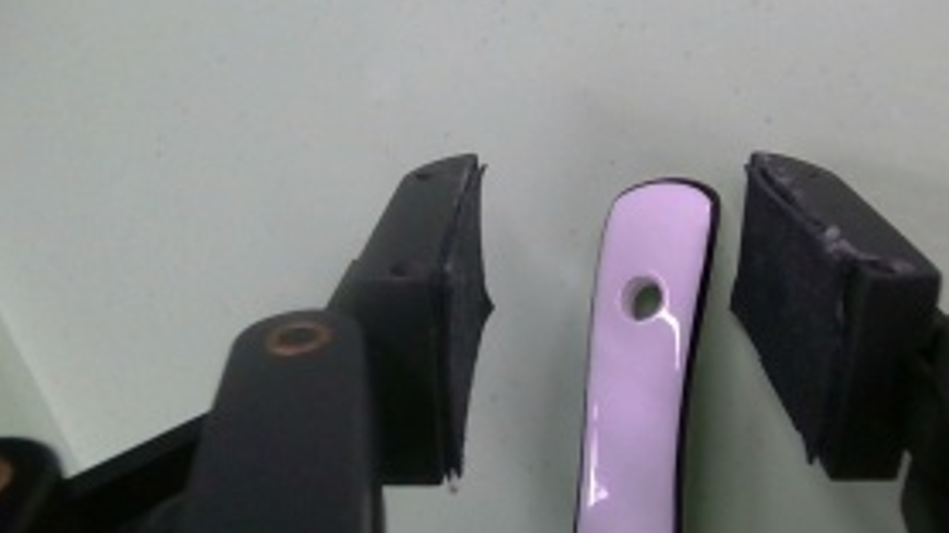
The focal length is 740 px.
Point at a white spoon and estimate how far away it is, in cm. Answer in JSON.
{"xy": [626, 411], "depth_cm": 10.6}
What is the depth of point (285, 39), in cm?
16.0
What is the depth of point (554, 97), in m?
0.128
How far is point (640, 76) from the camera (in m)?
0.122
